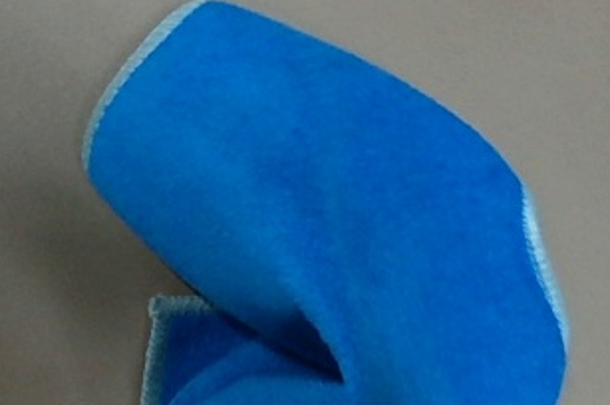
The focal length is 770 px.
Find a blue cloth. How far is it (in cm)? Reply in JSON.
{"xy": [374, 320], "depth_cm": 22.4}
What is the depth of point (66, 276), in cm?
25.3
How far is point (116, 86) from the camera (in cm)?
25.4
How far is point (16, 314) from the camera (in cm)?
25.0
